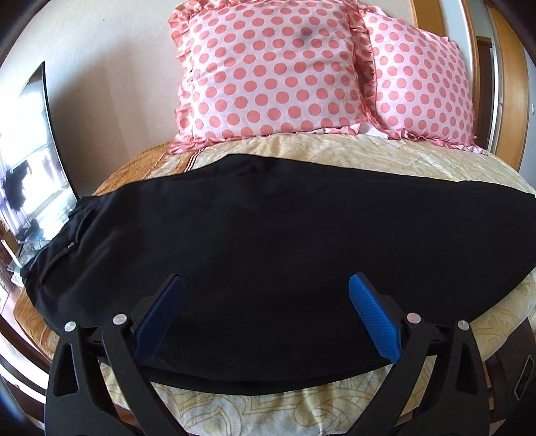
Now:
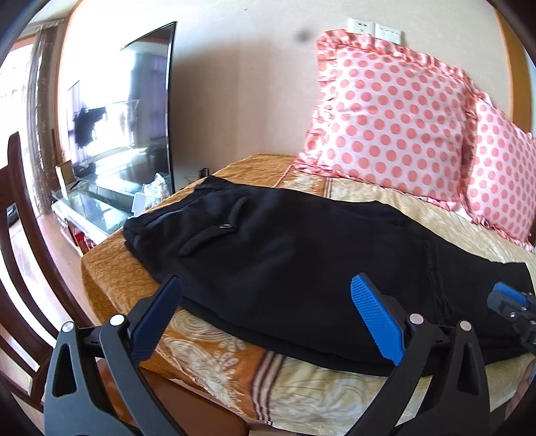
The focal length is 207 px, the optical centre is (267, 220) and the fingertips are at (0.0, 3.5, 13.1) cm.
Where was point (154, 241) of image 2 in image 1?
[32, 279]
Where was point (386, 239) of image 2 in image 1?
[225, 197]
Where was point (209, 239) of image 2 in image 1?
[54, 263]
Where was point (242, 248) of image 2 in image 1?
[77, 263]
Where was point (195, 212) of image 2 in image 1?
[58, 241]
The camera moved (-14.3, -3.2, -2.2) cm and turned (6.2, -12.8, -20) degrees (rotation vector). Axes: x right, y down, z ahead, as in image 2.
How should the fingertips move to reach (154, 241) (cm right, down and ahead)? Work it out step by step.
Same point in image 1: (32, 279)
Lens distortion: too large to triangulate
Estimated depth ≈ 18.9 cm
Right of the camera ≈ -11.5 cm
Down from the camera ≈ 2.1 cm
Offset = (right, down, depth) − fingertips = (-11.5, 2.1, 18.9) − (0.0, 3.5, 13.1) = (-11.5, -1.4, 5.8) cm
Would closing now pinch that exact spot? no
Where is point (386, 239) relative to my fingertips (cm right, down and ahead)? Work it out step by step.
Same point in image 1: (225, 197)
Lens distortion: too large to triangulate
Estimated depth ≈ 23.8 cm
Right of the camera ≈ 15.6 cm
Down from the camera ≈ 2.5 cm
Offset = (right, down, depth) − fingertips = (15.6, 2.5, 23.8) − (0.0, 3.5, 13.1) = (15.6, -1.0, 10.7) cm
Would closing now pinch that exact spot? no
